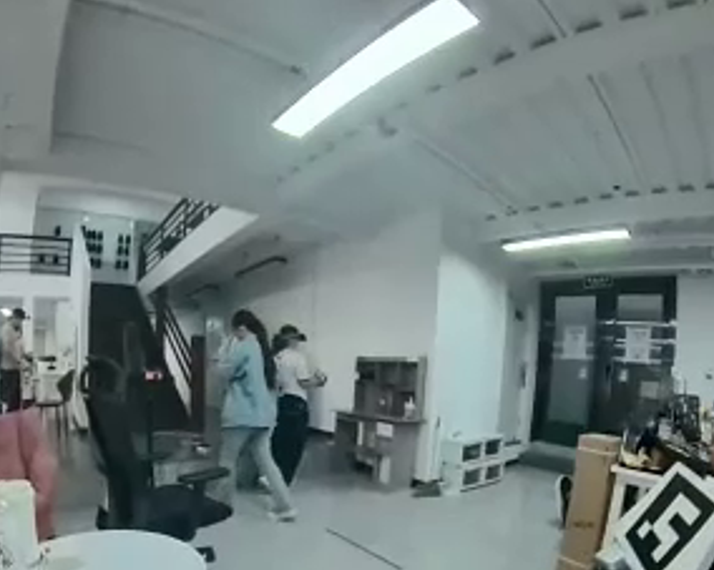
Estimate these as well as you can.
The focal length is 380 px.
- Guess how far the spot at (272, 533) is from the lens. Tell me briefly.
- Depth: 2.15 m.
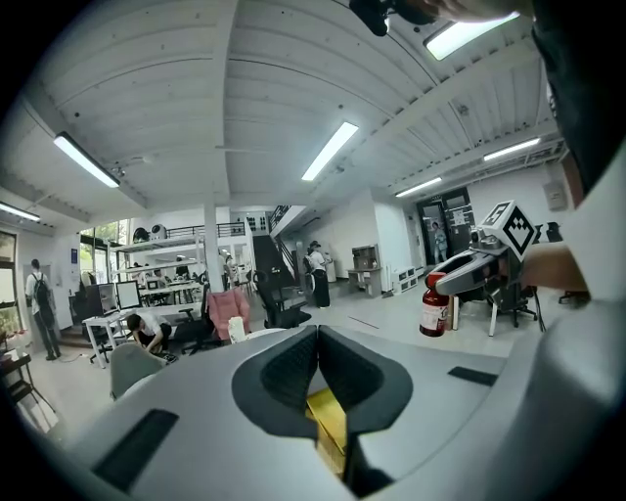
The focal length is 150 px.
- Guess how far the spot at (302, 176) is from the lens. Tell me briefly.
- Depth: 2.15 m.
